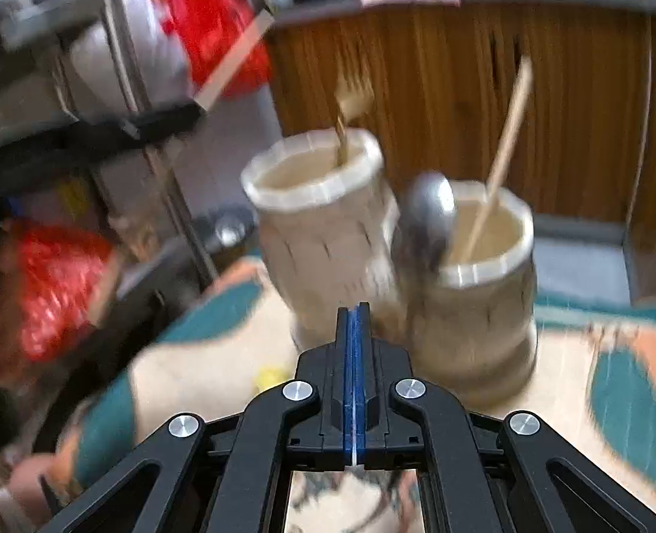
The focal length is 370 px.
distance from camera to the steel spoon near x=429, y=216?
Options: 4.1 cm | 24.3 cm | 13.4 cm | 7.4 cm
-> 13.4 cm
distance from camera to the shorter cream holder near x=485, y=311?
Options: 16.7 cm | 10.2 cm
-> 16.7 cm
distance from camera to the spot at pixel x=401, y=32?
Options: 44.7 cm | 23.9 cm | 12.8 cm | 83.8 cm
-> 83.8 cm
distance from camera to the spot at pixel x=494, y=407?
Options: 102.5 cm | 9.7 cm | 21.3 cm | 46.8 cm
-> 21.3 cm
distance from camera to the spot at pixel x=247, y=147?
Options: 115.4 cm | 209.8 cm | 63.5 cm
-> 115.4 cm
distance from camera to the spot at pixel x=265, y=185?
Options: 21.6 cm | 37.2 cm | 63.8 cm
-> 21.6 cm
